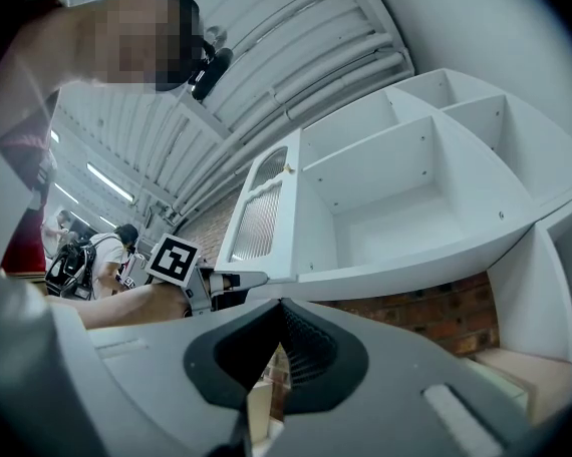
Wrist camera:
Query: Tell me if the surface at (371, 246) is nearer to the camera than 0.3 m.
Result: No.
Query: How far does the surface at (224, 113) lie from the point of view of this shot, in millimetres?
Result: Looks like 1354 mm.
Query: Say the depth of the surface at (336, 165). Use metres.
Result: It's about 0.409 m away.
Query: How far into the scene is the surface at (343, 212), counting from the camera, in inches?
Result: Roughly 22.3 in.
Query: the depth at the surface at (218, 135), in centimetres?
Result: Estimated at 138.5 cm.
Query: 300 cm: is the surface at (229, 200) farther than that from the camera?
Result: No.
